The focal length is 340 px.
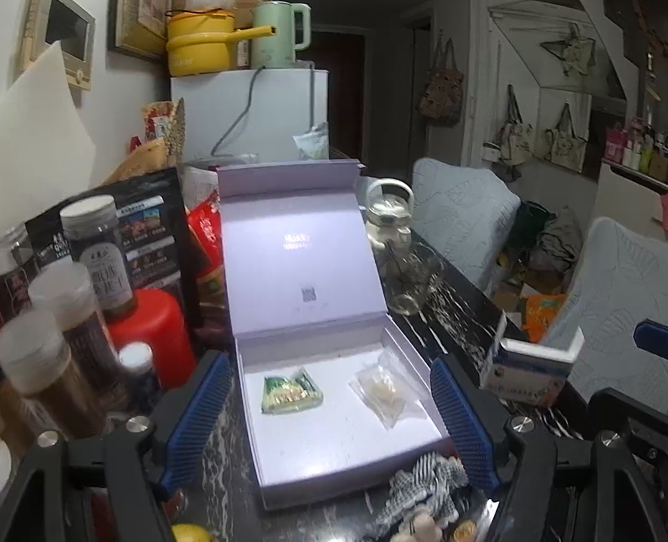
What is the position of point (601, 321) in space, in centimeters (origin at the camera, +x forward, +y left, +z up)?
(55.2, -57.5, -11.1)

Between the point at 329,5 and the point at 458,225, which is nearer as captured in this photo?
the point at 458,225

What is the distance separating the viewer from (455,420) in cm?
8.6

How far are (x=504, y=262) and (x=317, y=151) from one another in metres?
1.883

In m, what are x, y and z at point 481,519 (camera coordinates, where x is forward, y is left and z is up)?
(0.254, -0.154, -0.257)

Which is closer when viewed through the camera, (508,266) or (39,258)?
(39,258)

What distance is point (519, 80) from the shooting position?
1.772 meters

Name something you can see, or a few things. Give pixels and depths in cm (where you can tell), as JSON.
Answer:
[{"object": "open lavender box", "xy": [356, 471], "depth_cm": 27.8}, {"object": "dark marble table", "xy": [272, 538], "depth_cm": 24.6}, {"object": "clear bag", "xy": [386, 389]}, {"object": "green snack packet", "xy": [291, 391], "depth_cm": 40.7}]

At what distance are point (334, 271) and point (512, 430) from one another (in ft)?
1.418

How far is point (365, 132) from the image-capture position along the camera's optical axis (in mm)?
3867

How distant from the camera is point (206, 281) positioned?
1.494ft

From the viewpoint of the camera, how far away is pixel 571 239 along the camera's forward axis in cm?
175.5

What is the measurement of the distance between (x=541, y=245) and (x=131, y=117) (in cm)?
223.9

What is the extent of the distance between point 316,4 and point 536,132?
7.285 ft

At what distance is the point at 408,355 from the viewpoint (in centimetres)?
43.6

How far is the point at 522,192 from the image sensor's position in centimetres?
215.9

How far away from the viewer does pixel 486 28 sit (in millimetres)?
1547

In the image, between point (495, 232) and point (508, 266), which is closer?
point (495, 232)
